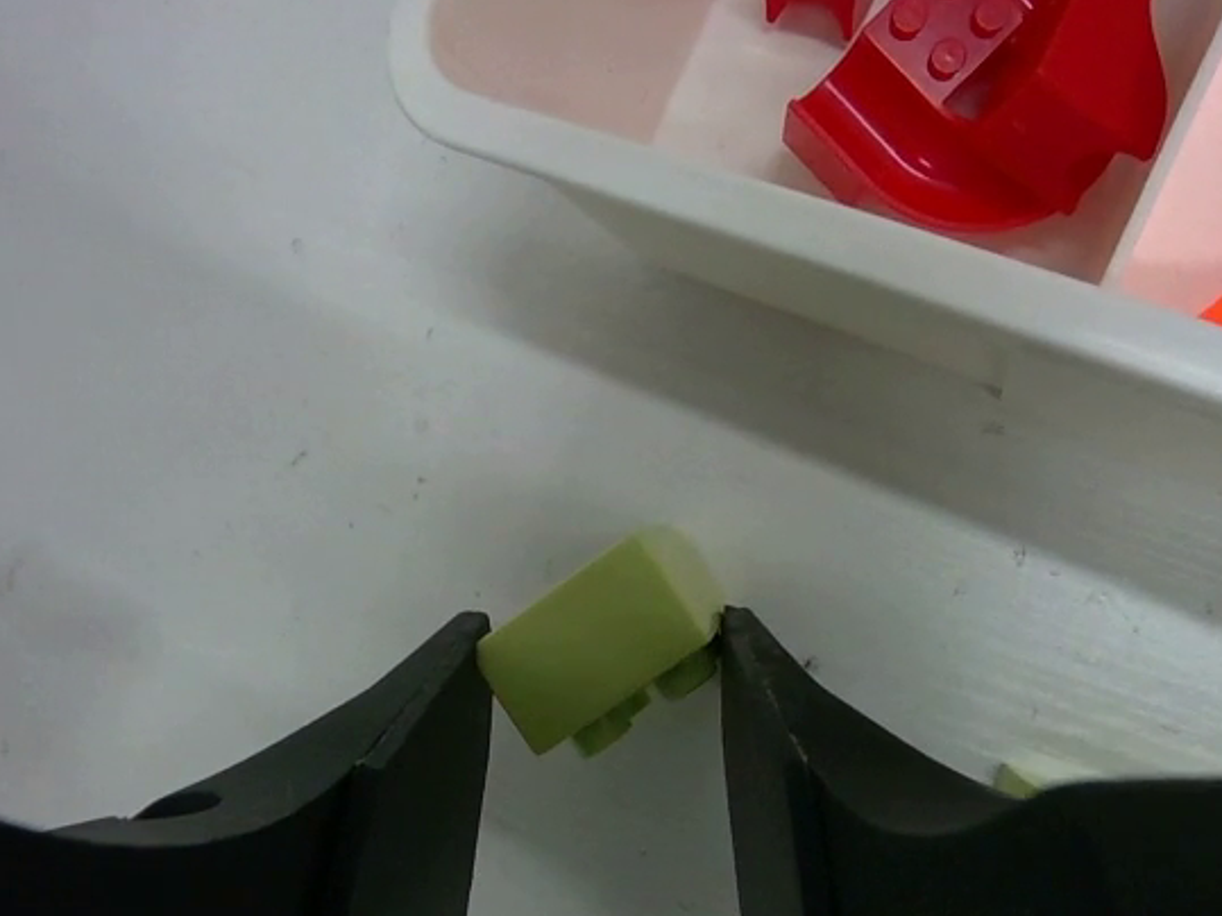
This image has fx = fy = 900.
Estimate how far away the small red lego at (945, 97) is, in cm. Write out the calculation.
Real span ≈ 4.8 cm
Endpoints: (808, 97), (1166, 97)
Span in the image = 1166 - 808 = 358 px
Depth = focal length × real span / span in the image = 900 × 4.8 / 358 = 12.1 cm
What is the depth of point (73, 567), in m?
0.200
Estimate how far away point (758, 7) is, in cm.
15.8
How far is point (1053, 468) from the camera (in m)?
0.141
